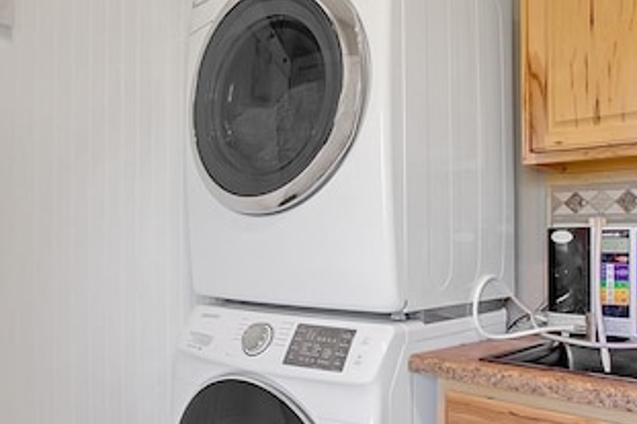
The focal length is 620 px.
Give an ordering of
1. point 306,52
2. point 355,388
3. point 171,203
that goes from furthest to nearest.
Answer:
point 171,203 > point 306,52 > point 355,388

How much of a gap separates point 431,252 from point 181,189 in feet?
2.60

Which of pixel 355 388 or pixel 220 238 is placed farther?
pixel 220 238

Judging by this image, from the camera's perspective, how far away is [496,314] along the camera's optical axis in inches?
68.3

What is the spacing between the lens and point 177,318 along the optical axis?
182 cm

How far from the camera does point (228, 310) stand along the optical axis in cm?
164

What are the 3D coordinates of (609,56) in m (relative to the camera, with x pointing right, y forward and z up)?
(0.68, 1.58, 0.36)

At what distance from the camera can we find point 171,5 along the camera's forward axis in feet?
6.11

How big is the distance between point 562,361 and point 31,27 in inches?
61.1

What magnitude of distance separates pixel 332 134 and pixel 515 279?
84cm

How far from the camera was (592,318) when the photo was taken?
1564 mm

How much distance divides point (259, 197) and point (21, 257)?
596 millimetres

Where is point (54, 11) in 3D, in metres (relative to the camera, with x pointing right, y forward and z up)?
(-0.67, 1.56, 0.50)

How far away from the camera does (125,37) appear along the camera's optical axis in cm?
173

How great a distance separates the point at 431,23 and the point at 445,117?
0.71ft

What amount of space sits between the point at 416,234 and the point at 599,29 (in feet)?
2.23

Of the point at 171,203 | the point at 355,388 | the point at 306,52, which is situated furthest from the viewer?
the point at 171,203

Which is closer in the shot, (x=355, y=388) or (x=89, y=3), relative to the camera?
(x=355, y=388)

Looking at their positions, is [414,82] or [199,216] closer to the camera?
[414,82]

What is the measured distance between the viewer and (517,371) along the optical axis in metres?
1.22

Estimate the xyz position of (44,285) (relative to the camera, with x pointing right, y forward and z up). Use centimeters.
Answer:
(-69, 149, -18)

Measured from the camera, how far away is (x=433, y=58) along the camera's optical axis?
4.99ft

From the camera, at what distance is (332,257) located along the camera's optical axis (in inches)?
56.2
